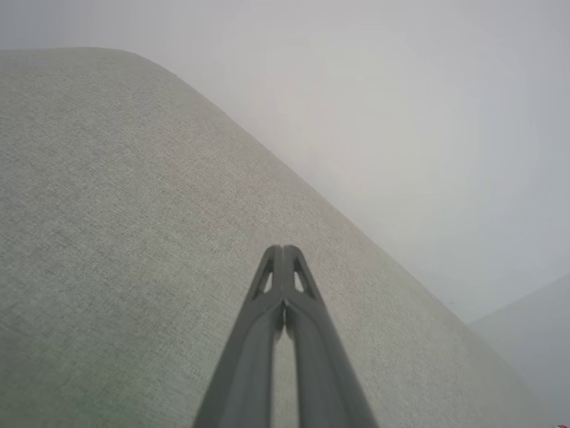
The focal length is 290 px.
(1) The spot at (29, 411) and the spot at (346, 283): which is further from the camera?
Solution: The spot at (346, 283)
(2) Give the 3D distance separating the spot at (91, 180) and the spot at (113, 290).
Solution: 8.6 centimetres
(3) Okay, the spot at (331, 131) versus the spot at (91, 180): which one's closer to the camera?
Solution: The spot at (91, 180)
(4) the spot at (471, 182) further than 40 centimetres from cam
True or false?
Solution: True
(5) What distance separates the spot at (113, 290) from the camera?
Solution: 17.5 centimetres
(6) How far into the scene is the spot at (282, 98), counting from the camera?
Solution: 59.3 centimetres
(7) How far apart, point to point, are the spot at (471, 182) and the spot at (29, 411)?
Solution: 73.0 centimetres
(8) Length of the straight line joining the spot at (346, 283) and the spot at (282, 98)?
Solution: 42.5 centimetres
